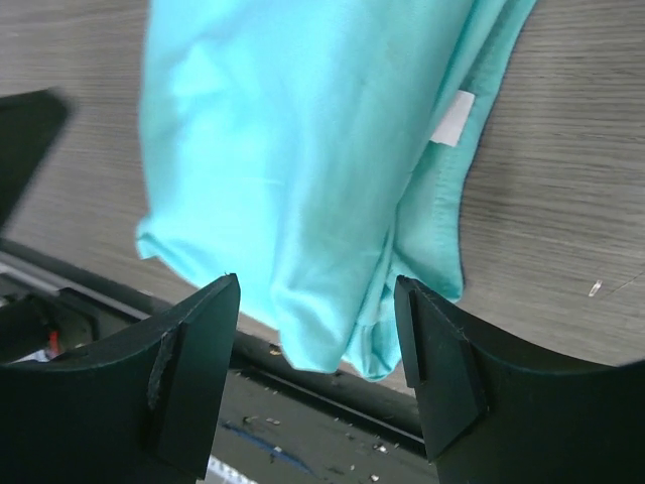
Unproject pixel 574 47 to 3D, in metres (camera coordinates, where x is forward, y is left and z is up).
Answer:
(0.162, -0.104, 0.080)

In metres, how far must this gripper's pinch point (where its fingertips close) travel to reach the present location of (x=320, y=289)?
0.066

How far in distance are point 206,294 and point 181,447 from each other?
4.3 centimetres

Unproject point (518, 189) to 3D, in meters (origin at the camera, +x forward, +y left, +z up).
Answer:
(0.186, -0.092, 0.025)

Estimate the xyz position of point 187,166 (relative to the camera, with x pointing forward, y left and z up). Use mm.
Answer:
(229, 79, 43)

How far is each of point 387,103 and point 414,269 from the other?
0.094 meters

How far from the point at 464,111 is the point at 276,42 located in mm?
90

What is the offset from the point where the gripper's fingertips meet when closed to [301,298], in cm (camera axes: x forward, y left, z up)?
(6.9, 0.9, -1.4)

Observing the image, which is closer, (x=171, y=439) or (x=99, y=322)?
(x=171, y=439)

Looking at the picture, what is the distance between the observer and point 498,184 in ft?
0.622

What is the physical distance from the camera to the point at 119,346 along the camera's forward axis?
0.080 metres

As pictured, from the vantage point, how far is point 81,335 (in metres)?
0.423

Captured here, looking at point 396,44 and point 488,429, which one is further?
point 396,44

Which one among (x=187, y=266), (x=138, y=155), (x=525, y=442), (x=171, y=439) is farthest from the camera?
(x=138, y=155)

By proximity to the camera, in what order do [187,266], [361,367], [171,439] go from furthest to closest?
[187,266] > [361,367] > [171,439]

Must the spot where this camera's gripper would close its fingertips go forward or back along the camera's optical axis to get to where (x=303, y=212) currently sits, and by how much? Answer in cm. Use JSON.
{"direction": "forward", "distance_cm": 4.8}

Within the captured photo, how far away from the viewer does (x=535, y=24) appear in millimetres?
166

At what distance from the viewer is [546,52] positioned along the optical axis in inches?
6.56

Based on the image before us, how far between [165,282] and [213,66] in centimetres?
20.3

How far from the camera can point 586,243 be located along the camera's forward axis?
178 mm

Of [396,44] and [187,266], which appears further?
[187,266]

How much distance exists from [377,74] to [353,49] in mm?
14

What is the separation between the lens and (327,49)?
0.163 metres

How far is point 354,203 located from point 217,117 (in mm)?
88

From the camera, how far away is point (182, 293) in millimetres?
331

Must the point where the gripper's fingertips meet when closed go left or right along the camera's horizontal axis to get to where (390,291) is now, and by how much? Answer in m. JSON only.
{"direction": "right", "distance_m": 0.040}

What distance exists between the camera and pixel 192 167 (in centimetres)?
22.8
